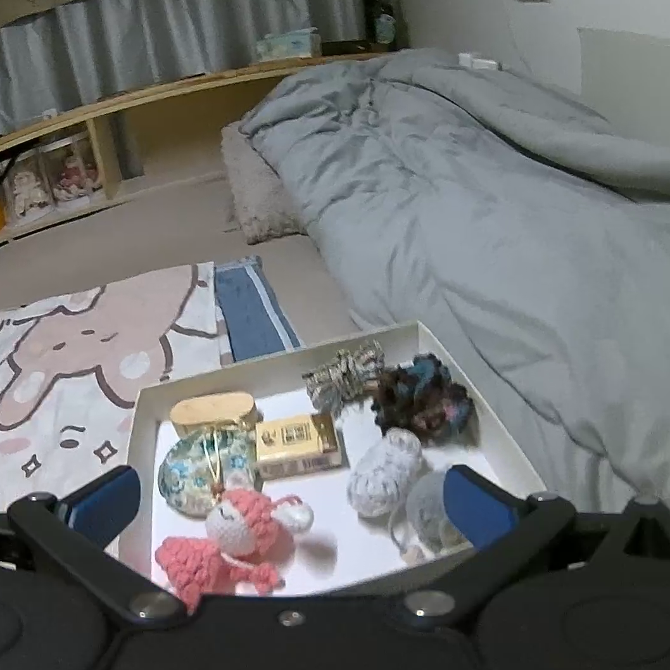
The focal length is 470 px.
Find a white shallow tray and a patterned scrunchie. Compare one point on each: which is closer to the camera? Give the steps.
White shallow tray: pixel (499, 449), depth ≈ 37.0 cm
Patterned scrunchie: pixel (343, 379), depth ≈ 47.3 cm
Comparison: 37.0 < 47.3
Closer to the camera: white shallow tray
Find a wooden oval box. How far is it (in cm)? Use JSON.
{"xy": [213, 411], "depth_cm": 47.9}
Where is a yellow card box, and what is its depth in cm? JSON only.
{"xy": [296, 446], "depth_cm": 41.5}
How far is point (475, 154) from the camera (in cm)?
67.6
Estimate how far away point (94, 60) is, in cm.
121.9
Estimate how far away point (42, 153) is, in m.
1.168
